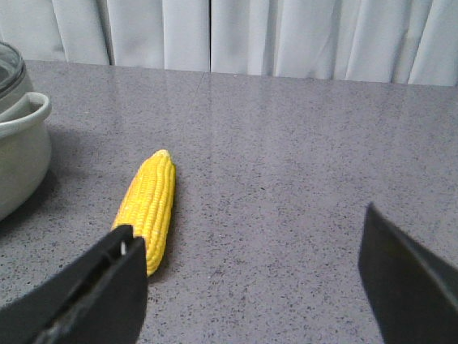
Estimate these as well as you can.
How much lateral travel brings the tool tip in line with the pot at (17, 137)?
8.6 in left.
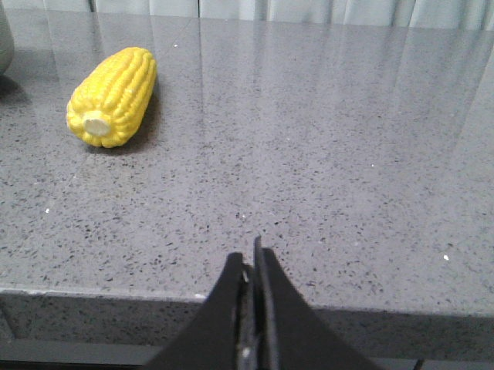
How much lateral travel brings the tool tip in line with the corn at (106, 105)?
3.9 in left.
